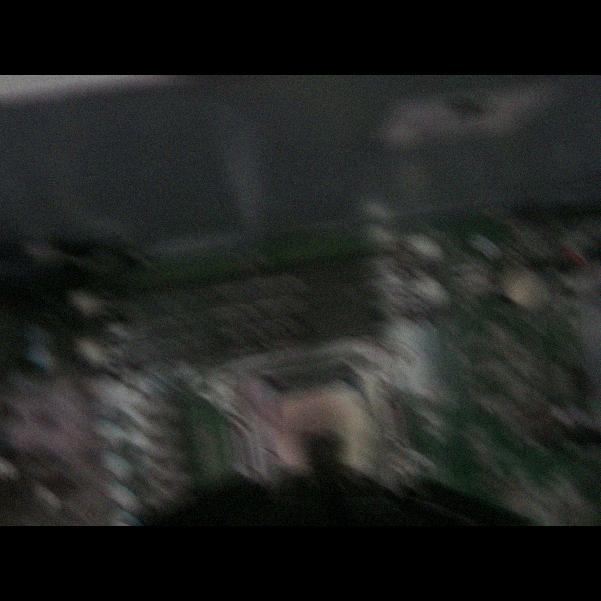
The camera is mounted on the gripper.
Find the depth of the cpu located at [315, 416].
The camera is 17.3 cm from the cpu located at [315, 416].
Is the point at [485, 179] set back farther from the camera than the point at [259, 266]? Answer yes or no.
No
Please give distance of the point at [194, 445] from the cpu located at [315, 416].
Close to 5.9 cm.
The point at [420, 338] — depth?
It's roughly 18.7 cm from the lens.
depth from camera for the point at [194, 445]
Roughly 17.5 cm.
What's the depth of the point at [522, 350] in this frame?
Depth: 19.3 cm.
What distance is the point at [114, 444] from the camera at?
Looks like 17.1 cm.
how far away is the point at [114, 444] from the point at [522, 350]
That's roughly 20.8 cm.
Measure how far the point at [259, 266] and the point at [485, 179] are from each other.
Roughly 10.0 cm.
